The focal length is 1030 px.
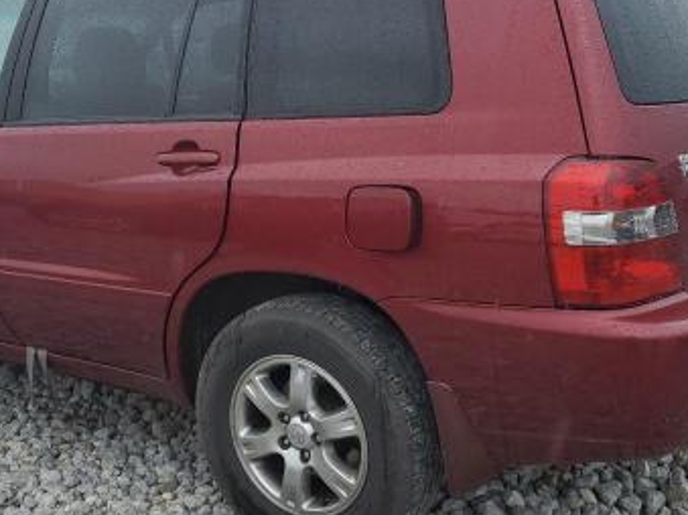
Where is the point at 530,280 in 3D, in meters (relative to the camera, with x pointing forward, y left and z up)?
(2.47, -0.43, -0.05)

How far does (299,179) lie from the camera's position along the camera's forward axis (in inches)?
108

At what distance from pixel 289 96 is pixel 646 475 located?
1.69 meters

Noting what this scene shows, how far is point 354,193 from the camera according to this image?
8.72ft

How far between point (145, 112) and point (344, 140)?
75 cm

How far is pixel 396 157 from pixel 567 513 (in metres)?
1.31

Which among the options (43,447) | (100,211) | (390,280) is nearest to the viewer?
(390,280)

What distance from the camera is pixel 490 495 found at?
10.8 ft

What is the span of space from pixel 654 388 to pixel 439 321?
1.70 feet

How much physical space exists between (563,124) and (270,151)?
792mm

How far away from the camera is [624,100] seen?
8.22ft

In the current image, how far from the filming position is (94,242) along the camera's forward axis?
10.5ft

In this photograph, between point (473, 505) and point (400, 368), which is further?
point (473, 505)

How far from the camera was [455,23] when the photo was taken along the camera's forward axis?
8.69ft

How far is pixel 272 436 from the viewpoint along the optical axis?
2.94 metres

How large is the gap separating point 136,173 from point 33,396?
158 cm

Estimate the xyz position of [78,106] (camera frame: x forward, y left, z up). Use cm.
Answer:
(330, 87, 50)

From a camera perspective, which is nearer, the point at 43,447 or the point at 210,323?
the point at 210,323

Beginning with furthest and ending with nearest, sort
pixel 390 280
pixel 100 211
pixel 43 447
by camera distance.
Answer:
1. pixel 43 447
2. pixel 100 211
3. pixel 390 280

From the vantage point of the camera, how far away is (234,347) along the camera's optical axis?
2.93 meters

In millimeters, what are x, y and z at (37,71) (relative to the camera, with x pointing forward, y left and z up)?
(3447, 1049, 638)

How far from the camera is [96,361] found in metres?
3.38

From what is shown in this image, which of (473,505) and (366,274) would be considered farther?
(473,505)
